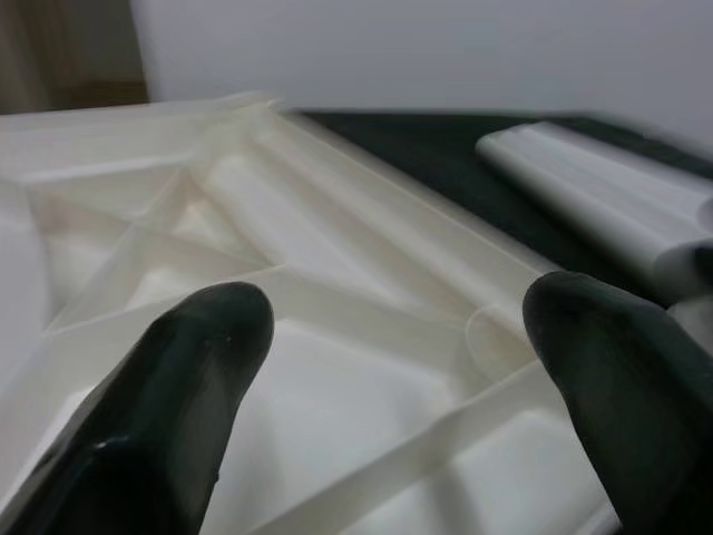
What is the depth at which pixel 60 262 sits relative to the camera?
0.270 m

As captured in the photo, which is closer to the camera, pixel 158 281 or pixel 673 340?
pixel 673 340

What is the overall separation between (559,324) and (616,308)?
0.014 meters

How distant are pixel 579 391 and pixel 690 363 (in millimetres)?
22

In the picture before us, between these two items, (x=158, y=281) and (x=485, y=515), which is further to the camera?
(x=158, y=281)

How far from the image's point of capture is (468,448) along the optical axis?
19.1cm

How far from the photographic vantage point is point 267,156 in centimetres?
42.4

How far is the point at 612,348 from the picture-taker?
73 millimetres

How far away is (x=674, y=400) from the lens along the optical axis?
61mm

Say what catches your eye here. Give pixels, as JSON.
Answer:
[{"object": "spare legs", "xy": [602, 201]}]

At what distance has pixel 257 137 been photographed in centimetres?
43.4

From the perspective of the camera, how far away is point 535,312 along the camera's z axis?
97 mm

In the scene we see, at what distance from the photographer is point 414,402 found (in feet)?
0.711

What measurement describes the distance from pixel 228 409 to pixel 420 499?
0.121 m

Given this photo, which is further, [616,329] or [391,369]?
[391,369]

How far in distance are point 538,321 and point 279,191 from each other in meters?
0.325

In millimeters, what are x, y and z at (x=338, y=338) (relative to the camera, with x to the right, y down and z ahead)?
(-13, 39, 253)

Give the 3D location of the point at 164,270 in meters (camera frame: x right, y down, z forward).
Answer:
(-0.121, 0.002, 0.279)
